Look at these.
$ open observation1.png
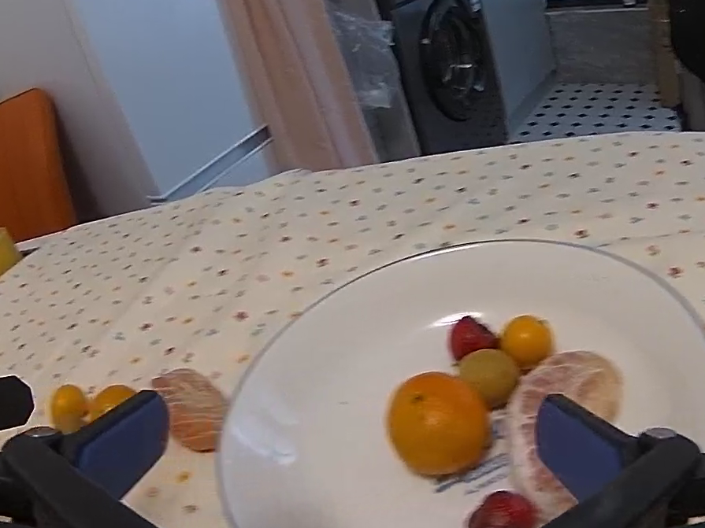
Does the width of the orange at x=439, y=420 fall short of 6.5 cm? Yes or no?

yes

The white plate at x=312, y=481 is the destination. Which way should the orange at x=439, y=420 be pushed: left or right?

left

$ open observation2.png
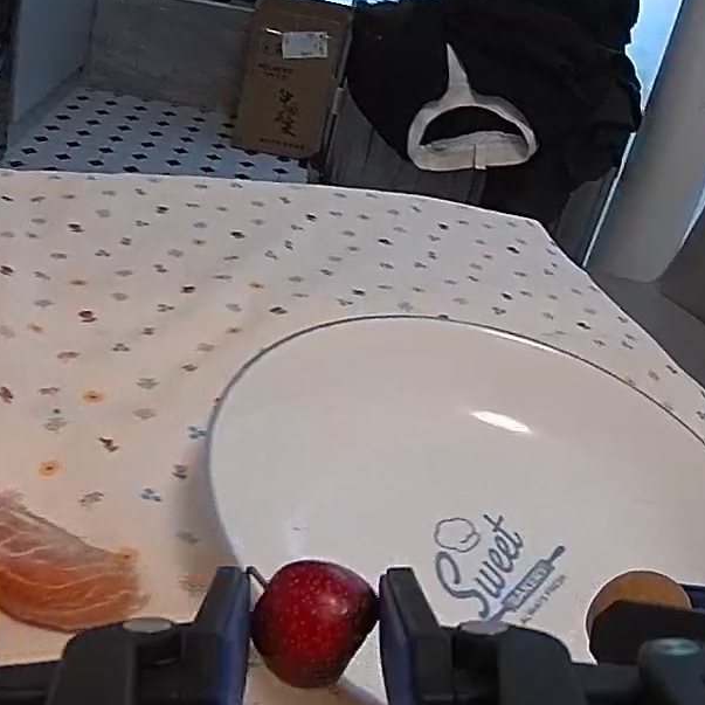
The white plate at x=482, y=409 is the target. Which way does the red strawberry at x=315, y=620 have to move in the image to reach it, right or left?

right

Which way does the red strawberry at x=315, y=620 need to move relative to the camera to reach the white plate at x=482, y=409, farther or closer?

farther

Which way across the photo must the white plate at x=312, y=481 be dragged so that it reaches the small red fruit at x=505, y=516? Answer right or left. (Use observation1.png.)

right

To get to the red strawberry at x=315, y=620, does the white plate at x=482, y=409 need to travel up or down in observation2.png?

down

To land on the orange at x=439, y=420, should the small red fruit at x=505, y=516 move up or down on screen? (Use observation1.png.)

up

